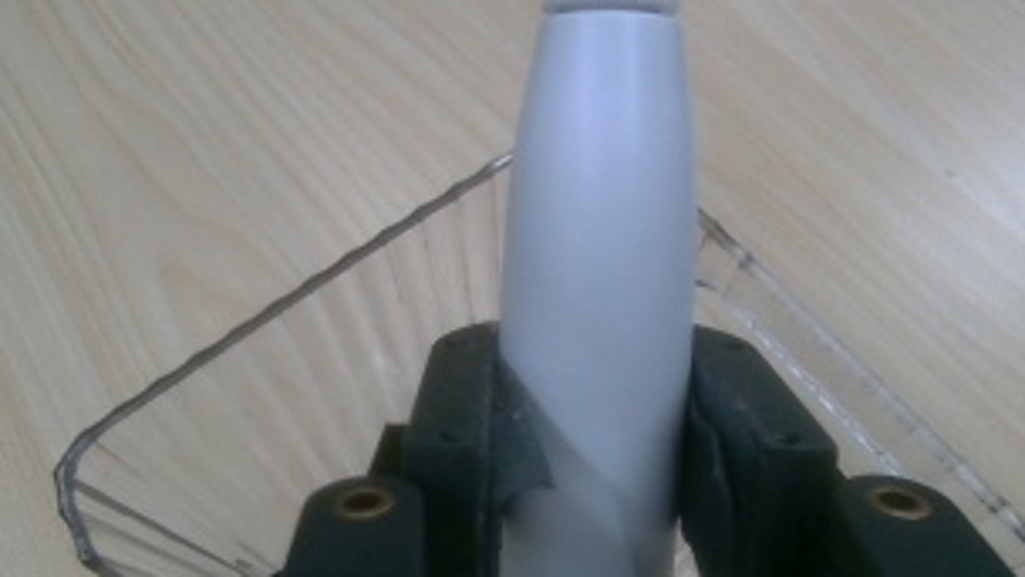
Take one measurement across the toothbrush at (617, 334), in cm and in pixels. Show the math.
Actual span ~ 2.3 cm
Edge pixels: (500, 333), (689, 335)
Span in pixels = sqrt((689 - 500)**2 + (335 - 333)**2) = 189 px
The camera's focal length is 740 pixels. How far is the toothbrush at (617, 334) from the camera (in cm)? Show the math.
Depth = focal length * actual span / span in pixels = 740 * 2.3 / 189 = 9.0 cm
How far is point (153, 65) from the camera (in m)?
0.276
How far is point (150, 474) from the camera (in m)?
0.201
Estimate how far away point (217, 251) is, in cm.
23.6
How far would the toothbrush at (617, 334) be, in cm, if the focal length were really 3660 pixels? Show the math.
Depth = focal length * actual span / span in pixels = 3660 * 2.3 / 189 = 44.5 cm
